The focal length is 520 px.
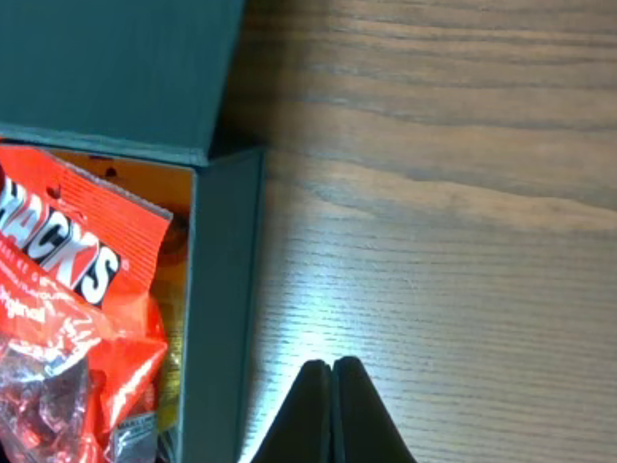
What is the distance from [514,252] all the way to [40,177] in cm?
20.8

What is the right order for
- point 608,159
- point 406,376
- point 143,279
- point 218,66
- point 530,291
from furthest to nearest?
point 406,376, point 530,291, point 608,159, point 143,279, point 218,66

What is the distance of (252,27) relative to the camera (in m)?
0.232

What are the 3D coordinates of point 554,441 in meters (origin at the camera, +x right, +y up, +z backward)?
(0.123, -0.105, -0.257)

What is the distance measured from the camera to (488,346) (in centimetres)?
25.1

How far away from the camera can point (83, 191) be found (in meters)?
0.201

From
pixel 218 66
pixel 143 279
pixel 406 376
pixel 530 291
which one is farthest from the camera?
pixel 406 376

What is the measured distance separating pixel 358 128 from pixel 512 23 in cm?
7.9

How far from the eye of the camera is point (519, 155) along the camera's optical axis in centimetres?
22.6

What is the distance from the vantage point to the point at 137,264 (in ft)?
0.636

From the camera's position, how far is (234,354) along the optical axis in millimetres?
249

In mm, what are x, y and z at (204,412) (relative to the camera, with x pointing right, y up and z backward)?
(-41, -72, -211)

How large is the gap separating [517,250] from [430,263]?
0.133 feet

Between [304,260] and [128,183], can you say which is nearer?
[128,183]

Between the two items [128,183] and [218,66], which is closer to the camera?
[218,66]

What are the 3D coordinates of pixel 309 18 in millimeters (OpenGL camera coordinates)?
(1, 95, -226)

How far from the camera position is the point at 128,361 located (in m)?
0.206

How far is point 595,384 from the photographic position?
0.246 metres

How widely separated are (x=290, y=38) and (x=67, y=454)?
0.666 ft

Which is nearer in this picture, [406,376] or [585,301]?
[585,301]

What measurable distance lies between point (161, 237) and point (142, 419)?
0.084 m

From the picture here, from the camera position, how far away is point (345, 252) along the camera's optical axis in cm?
25.1

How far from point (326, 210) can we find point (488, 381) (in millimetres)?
116
